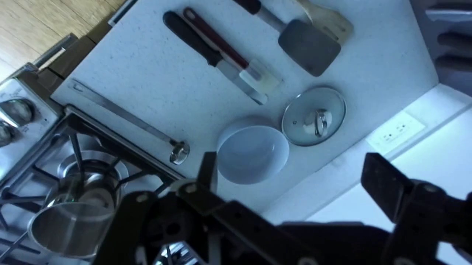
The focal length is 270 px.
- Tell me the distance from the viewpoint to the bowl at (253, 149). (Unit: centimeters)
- Approximately 68.9 cm.
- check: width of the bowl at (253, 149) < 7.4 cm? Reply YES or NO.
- NO.
